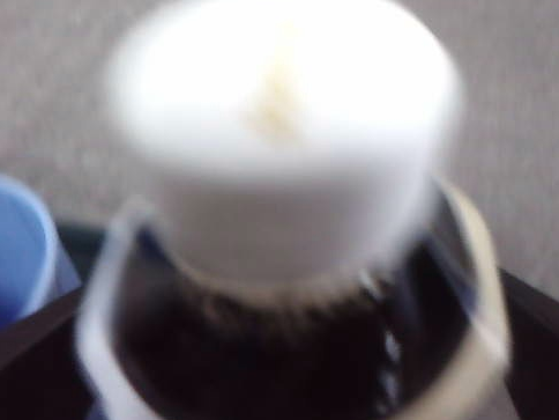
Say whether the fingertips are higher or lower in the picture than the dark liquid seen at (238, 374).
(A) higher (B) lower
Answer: (A)
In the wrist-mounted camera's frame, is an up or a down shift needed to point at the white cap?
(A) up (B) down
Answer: (A)
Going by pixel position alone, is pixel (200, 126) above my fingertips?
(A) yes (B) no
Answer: (A)
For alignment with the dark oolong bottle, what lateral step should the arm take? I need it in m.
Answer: 0.002 metres left.
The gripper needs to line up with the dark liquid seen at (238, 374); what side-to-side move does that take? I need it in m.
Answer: 0.010 metres left.
